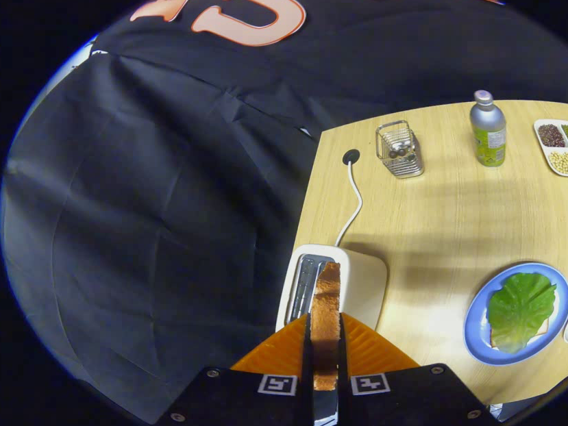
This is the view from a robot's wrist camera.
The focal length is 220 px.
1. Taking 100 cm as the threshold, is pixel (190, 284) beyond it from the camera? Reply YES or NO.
NO
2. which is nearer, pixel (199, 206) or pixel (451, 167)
Pixel (451, 167)
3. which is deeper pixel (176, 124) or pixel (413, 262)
Pixel (176, 124)
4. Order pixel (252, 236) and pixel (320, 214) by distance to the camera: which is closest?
Pixel (320, 214)
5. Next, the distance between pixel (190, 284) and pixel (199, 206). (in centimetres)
30.8 cm
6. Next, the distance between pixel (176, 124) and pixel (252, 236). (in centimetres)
59.5 cm
